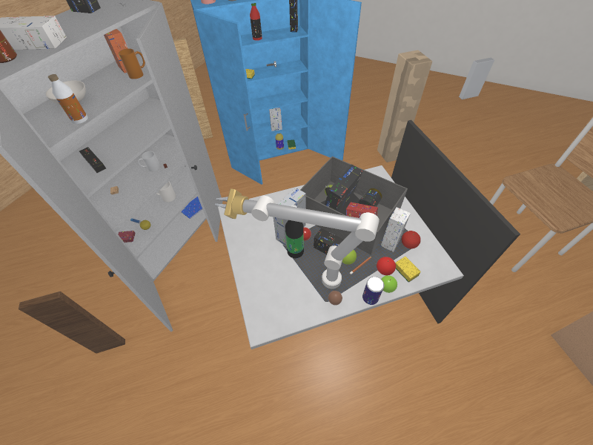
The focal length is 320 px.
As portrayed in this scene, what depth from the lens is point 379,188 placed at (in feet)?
5.059

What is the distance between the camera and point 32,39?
1.134 metres

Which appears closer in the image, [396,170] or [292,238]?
[292,238]

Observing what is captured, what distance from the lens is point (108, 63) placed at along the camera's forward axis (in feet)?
5.374

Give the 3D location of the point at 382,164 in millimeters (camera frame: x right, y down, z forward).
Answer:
(737, -496, 2712)

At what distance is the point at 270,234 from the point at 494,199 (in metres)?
1.500

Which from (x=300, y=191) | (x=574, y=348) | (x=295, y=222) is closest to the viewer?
(x=295, y=222)

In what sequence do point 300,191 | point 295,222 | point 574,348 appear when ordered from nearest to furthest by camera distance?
point 295,222, point 300,191, point 574,348

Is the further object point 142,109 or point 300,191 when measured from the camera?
point 142,109

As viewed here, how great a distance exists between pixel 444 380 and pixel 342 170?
1.219 metres

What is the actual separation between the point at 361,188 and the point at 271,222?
0.487m

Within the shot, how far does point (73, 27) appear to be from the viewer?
127.6 centimetres

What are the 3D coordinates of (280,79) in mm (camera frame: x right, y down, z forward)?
(-123, -1104, 2460)

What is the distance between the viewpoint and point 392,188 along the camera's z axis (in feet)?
4.892

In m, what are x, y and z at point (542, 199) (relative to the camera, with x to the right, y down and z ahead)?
(1.405, -0.129, 1.818)

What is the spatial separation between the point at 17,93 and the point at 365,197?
1557mm

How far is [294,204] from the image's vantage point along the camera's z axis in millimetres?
1330

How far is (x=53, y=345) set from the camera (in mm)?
1825

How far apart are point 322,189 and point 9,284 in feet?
7.001

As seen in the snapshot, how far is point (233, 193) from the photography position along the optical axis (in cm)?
115.0

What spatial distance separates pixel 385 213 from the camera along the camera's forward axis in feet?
5.148

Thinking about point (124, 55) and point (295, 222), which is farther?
point (124, 55)

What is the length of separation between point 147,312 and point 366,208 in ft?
4.796
